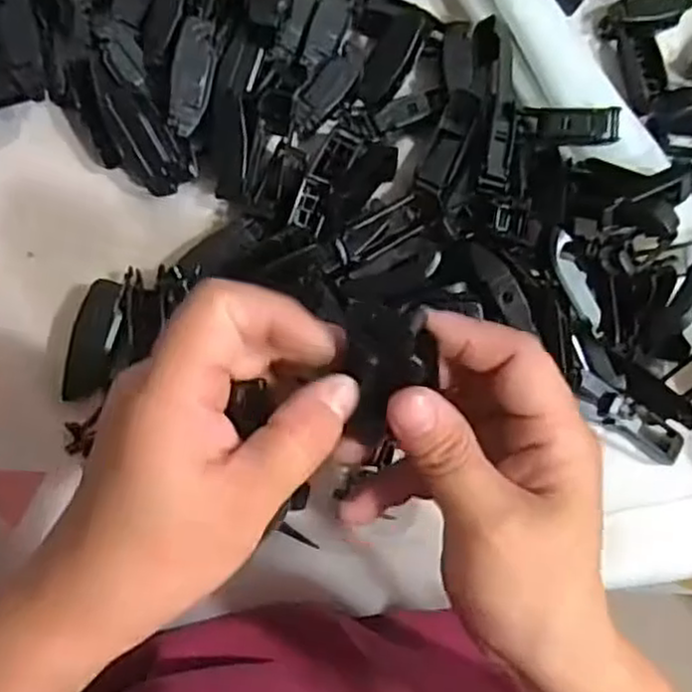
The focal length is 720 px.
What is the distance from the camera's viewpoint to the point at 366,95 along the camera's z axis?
35.7 centimetres

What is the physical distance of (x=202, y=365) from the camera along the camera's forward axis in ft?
0.69

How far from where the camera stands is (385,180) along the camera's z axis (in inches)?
14.23

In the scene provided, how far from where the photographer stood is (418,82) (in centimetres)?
37.4

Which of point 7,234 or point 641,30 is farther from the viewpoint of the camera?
point 641,30

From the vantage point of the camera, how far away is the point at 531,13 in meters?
0.35

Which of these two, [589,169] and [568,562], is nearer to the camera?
[568,562]

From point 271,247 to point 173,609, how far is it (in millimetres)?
168

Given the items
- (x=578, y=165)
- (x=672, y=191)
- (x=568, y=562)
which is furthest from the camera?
(x=578, y=165)

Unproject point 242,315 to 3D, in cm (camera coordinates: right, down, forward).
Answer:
(-3.1, -0.9, 21.5)

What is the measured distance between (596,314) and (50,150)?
268 mm

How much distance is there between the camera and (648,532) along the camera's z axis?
1.188ft

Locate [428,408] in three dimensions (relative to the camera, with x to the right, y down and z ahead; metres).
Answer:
(0.026, 0.019, 0.221)

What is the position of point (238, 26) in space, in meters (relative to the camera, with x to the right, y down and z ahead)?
(-0.050, -0.149, 0.345)

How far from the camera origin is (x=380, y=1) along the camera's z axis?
364mm

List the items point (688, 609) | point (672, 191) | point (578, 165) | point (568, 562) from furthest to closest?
point (688, 609) > point (578, 165) > point (672, 191) > point (568, 562)

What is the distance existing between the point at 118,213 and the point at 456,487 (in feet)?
0.73

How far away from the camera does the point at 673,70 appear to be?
0.40m

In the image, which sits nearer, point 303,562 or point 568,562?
point 568,562

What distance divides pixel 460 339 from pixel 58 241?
0.21 m

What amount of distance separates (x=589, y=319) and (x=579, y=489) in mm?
128

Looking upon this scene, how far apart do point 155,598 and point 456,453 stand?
100 millimetres

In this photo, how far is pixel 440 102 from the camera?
0.36 metres
